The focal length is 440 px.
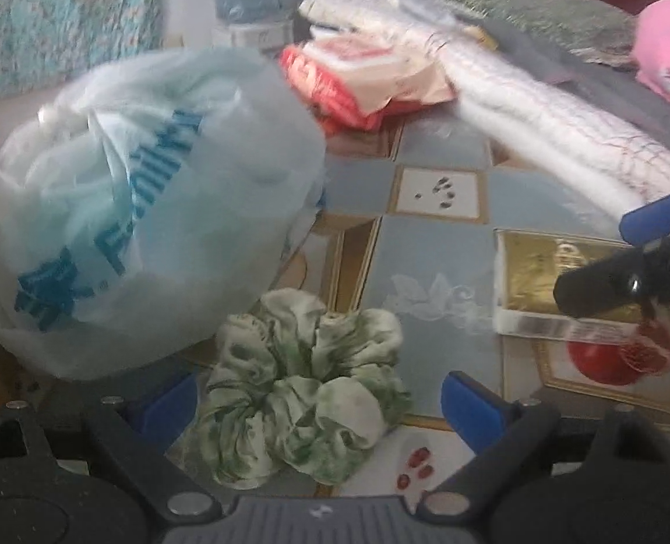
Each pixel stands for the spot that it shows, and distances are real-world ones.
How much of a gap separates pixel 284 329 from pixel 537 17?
60.3 centimetres

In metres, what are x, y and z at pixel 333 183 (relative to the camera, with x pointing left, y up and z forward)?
(0.001, 0.061, 0.301)

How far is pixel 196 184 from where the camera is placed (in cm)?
18.1

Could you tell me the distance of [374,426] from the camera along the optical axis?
0.146 m

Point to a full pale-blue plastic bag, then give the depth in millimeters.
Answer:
(141, 205), 169 millimeters

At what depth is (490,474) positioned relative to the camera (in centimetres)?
6.9

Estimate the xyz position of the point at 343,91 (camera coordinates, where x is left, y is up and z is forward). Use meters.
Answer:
(-0.008, 0.152, 0.348)

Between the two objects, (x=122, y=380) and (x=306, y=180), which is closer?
(x=122, y=380)

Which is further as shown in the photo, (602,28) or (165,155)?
(602,28)

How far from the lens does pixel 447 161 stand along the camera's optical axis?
0.318 meters

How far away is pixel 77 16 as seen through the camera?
4.019 ft

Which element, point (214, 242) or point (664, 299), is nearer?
point (664, 299)

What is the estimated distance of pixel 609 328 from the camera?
7.07 inches

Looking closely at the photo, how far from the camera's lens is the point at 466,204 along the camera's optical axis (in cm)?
27.6

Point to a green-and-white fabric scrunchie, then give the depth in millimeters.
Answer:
[304, 385], 152 millimeters

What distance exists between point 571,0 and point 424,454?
827 millimetres

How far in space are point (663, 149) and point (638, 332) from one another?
6.51 inches

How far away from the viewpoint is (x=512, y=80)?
0.328 meters

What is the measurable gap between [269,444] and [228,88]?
18.3cm
